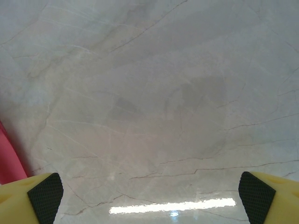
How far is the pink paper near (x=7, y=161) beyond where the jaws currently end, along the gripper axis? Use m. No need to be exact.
0.07 m.
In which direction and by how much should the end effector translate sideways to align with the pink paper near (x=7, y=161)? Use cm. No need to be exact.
13 cm to the left.
